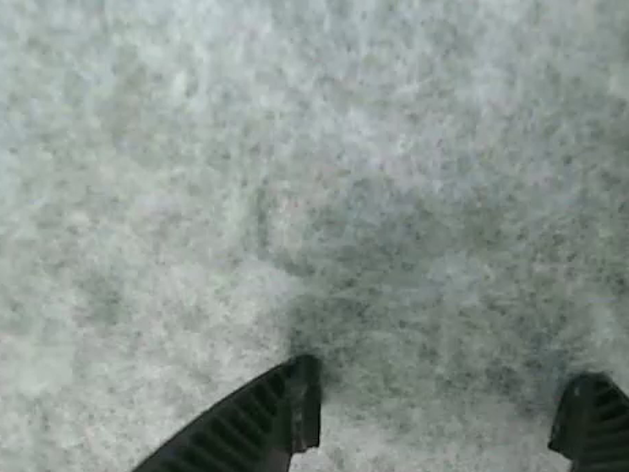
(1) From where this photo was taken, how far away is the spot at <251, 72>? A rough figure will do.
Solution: Maybe 0.11 metres.
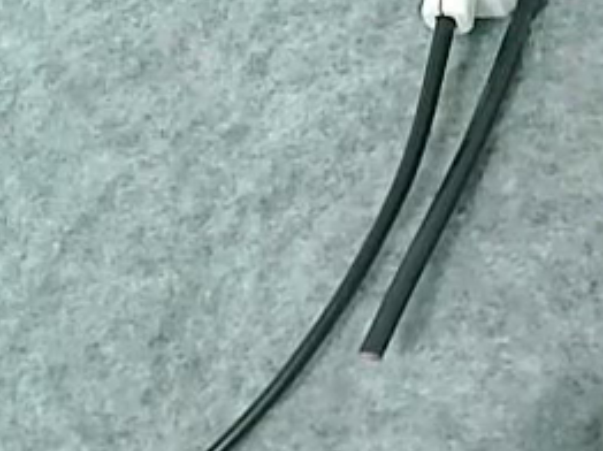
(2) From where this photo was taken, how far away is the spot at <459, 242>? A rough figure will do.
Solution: Maybe 0.20 metres.
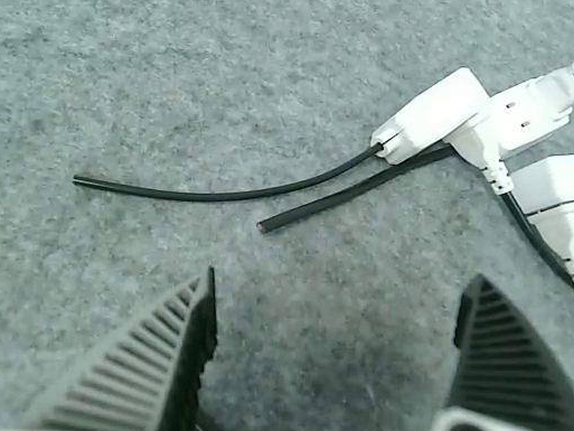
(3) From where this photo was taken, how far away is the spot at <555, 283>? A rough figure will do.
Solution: Maybe 0.24 metres.
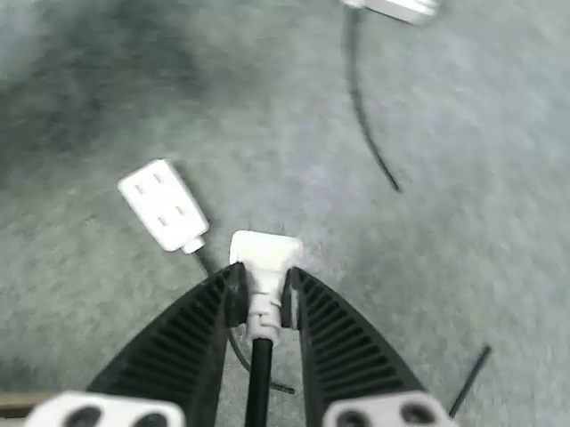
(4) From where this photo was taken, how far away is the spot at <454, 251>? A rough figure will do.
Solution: Maybe 0.31 metres.
